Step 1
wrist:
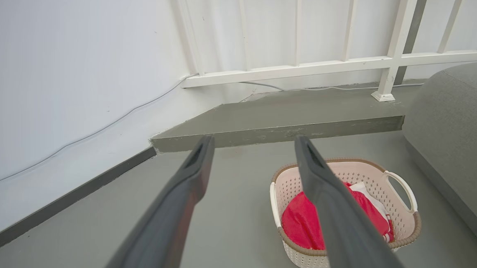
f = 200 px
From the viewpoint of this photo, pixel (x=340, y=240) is 0.063 m away.
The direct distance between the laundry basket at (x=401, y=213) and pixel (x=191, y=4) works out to 0.871 m.
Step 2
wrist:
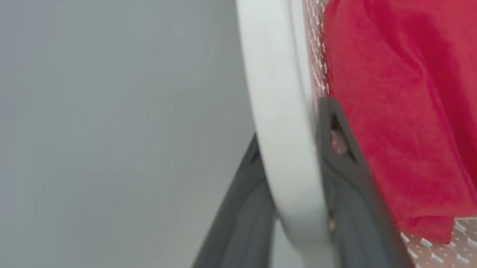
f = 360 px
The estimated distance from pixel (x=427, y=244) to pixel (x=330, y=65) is 0.095 m.
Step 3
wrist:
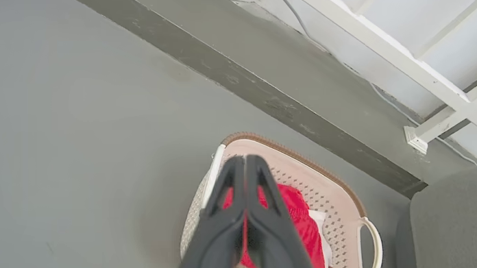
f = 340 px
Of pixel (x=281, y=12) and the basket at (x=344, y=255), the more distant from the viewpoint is pixel (x=281, y=12).
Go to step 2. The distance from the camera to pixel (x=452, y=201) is 0.154 m.
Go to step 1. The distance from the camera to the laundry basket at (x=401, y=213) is 0.411 m.
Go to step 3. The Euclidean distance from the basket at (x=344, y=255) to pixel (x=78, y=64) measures 0.586 m.
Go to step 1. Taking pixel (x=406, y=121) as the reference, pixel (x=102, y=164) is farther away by 0.154 m.
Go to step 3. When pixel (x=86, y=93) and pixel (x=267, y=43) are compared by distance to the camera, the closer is pixel (x=86, y=93).
